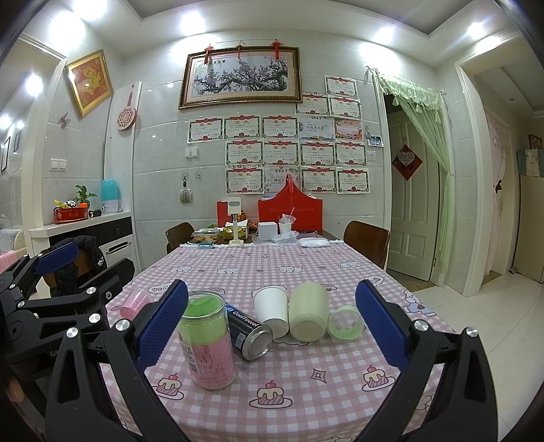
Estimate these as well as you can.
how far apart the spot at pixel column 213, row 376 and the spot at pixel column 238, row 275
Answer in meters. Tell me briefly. Around 0.44 m, point to point.
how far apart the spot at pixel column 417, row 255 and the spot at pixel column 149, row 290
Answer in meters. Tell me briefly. Around 2.54 m, point to point.
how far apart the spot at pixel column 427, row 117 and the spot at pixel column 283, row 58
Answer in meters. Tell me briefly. Around 1.44 m, point to point.
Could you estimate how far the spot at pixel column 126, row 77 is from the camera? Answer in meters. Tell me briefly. It's roughly 1.28 m from the lens.
